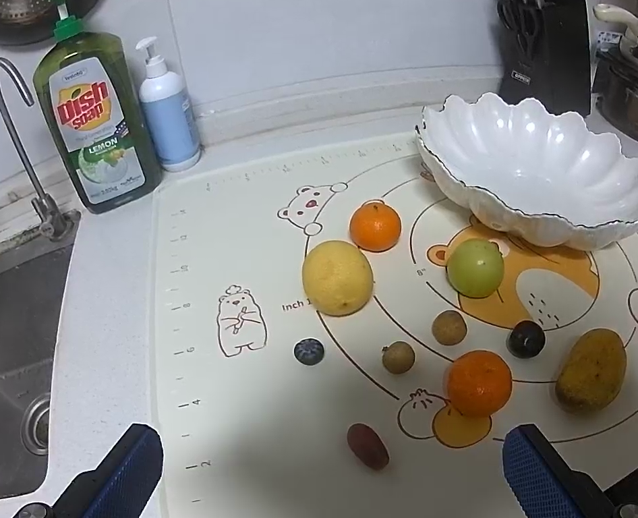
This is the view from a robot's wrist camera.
depth from camera for point <624, 47>
Give it in mm.
Answer: 536 millimetres
How far is it from point <624, 47> over to point <558, 67> in mm?
Answer: 205 millimetres
What's the camera depth reading for point <251, 426> in mm?
Answer: 267 millimetres
What's the z-distance of point <517, 214> from the camera in mm?
Answer: 323 millimetres
